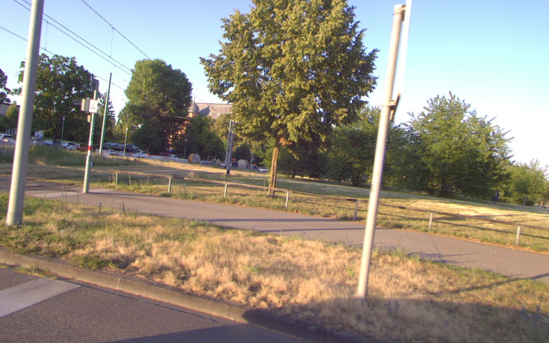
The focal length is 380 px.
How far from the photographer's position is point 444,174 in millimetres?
34033

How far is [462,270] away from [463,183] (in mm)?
30206

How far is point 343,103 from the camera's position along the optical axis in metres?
16.6

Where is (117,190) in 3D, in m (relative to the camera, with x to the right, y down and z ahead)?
(-5.97, 0.68, 14.31)

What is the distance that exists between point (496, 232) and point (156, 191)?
40.6 feet

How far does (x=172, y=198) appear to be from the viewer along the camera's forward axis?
13.3 m

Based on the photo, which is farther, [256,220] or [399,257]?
[256,220]

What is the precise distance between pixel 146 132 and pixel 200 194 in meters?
67.3

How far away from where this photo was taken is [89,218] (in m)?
7.16

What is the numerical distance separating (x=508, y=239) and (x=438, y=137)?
25.5 m

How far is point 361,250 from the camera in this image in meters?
7.62

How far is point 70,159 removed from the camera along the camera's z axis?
27.0m

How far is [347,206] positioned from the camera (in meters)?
16.3

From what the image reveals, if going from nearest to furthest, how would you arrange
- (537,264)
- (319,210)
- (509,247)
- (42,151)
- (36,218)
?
1. (36,218)
2. (537,264)
3. (509,247)
4. (319,210)
5. (42,151)

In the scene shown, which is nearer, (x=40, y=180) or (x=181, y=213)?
(x=181, y=213)

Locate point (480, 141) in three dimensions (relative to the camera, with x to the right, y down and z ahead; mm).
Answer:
(18543, -2587, 34033)

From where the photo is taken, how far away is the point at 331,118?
14.9 m

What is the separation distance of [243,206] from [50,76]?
67153mm

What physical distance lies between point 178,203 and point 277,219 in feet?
11.2

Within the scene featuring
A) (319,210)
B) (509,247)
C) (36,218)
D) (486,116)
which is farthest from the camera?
(486,116)

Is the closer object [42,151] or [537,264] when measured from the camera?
[537,264]

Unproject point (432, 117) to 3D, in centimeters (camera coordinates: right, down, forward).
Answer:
(1538, -509, 3679)

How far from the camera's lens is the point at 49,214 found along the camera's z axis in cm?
722
